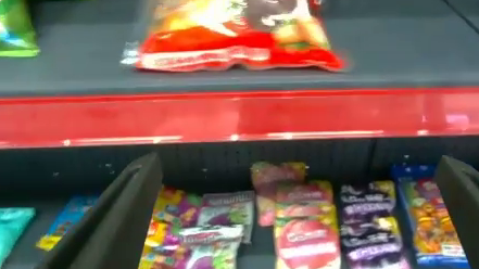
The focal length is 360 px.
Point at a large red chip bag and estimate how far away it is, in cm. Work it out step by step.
Position in the image: (227, 24)
Endpoints: (150, 26), (322, 26)
Size in pixels = 322 - 150 = 172 px
Actual size ≈ 14.9 cm
Depth = focal length × actual size / size in pixels = 360 × 14.9 / 172 = 31.2 cm
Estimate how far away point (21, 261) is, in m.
0.64
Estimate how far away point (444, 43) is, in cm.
34.9
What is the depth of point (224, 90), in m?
0.29
